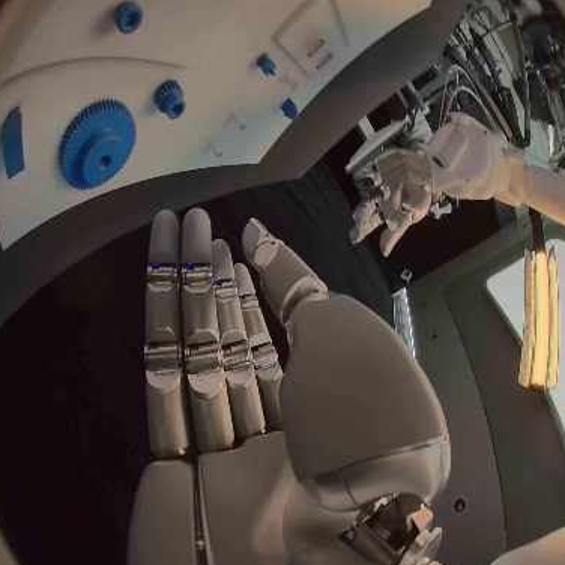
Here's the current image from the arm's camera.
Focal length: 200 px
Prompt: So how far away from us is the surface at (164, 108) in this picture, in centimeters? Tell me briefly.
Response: The surface at (164, 108) sits 11.9 cm from the camera.

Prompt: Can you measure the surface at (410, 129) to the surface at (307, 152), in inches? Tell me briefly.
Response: The surface at (410, 129) and the surface at (307, 152) are 52.7 in apart.

